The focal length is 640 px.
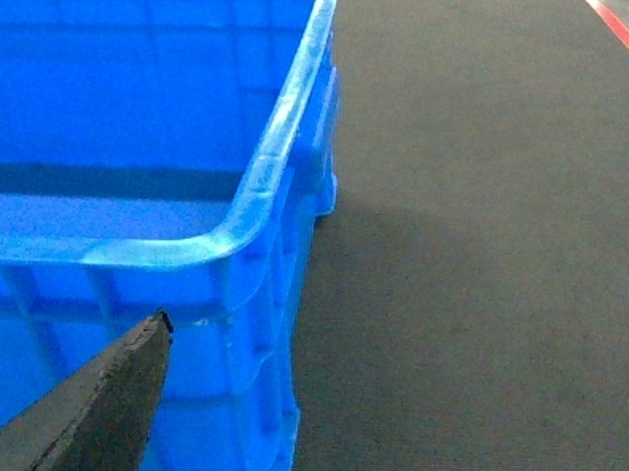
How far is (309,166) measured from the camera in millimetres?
349

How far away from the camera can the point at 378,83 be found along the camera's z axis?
2.565 feet

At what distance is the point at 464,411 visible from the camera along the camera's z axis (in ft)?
1.169

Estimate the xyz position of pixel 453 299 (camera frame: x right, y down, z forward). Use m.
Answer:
(0.095, 0.044, 0.434)

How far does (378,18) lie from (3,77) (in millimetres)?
647

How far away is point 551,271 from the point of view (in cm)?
45.7

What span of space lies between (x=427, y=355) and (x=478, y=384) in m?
0.036

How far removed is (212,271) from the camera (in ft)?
0.715

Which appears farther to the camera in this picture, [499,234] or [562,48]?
[562,48]

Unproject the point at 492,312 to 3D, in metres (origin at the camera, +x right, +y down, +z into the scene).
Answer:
(0.119, 0.051, 0.422)

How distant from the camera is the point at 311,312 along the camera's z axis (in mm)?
427

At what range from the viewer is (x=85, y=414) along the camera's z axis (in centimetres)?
8.0

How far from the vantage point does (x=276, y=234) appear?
0.274m

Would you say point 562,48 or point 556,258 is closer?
point 556,258

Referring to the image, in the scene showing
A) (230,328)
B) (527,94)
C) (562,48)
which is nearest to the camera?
(230,328)

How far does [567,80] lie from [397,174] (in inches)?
13.96

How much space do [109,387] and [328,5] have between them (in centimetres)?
39.0

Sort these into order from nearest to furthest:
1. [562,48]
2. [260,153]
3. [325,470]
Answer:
[260,153], [325,470], [562,48]

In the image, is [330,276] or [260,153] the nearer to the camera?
[260,153]

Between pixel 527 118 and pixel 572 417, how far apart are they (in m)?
0.422

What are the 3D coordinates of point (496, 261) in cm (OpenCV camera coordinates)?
(13.6, 2.0, 47.0)

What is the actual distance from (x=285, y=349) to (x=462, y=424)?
114 mm

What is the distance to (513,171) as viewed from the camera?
23.14 inches
